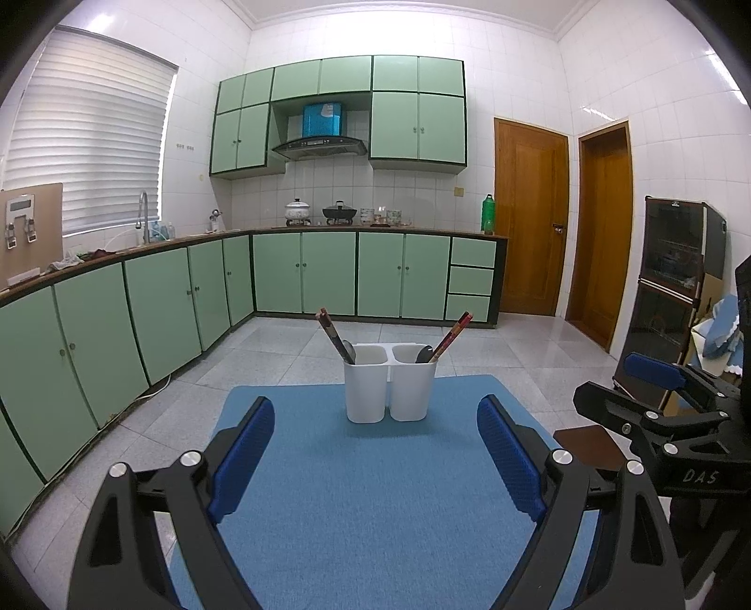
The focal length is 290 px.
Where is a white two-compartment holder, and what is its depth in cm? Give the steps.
Location: (366, 377)
Edges: (345, 383), (432, 382)
Size in the image = √((432 − 345)² + (383 − 382)²) = 87 px
Real size ≈ 13.9 cm
Depth = focal length × real size / size in the image = 290 × 13.9 / 87 = 46.3 cm
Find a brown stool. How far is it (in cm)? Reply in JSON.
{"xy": [590, 443], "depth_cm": 67.6}
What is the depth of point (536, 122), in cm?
204.4
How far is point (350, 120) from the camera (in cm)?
226.2
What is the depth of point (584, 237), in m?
2.240
